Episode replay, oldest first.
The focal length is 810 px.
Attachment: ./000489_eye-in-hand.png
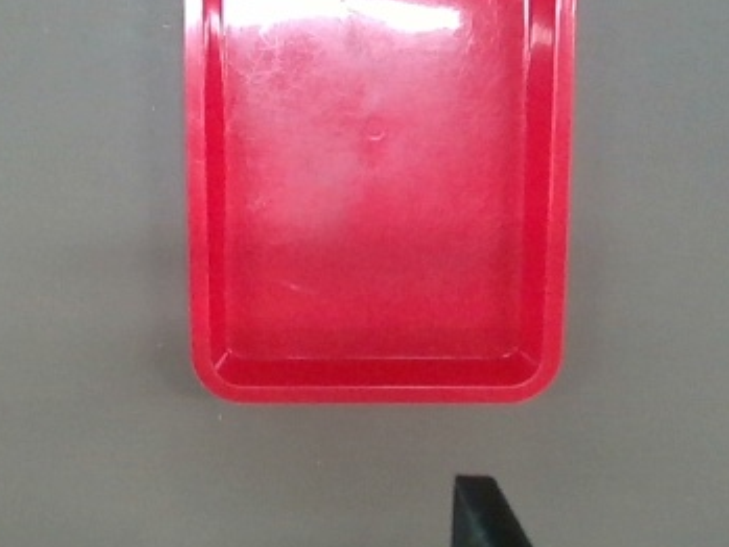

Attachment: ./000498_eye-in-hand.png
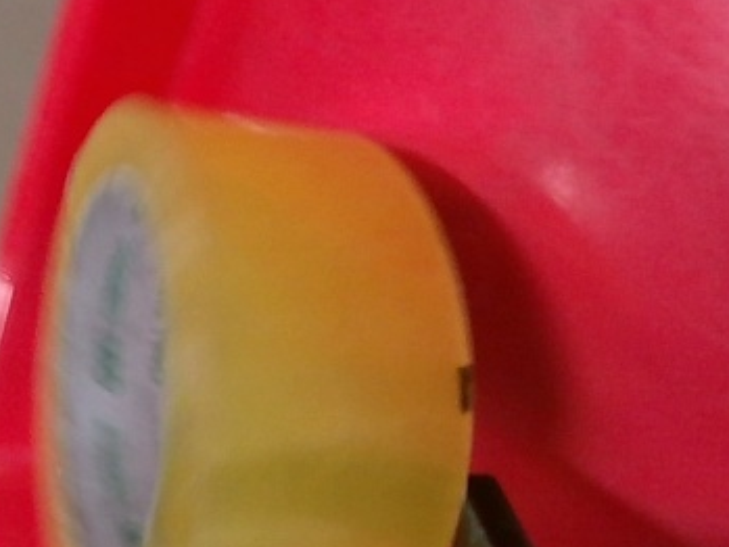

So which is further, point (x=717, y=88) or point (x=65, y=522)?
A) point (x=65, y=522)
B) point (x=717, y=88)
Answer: A
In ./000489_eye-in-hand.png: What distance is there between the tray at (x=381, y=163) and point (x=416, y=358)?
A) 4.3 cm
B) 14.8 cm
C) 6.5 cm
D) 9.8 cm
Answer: B
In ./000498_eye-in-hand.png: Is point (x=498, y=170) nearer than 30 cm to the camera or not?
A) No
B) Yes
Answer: B
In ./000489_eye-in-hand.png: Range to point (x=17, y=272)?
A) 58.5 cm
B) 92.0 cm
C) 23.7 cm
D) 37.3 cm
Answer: A
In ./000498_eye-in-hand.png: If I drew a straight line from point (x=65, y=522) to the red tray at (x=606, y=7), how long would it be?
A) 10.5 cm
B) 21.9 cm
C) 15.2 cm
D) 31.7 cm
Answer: C
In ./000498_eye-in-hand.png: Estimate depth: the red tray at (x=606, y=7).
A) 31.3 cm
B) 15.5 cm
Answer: B
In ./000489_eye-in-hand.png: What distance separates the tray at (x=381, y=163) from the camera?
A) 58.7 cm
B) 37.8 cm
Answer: A
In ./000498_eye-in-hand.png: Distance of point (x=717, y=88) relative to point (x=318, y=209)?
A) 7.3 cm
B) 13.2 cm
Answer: A
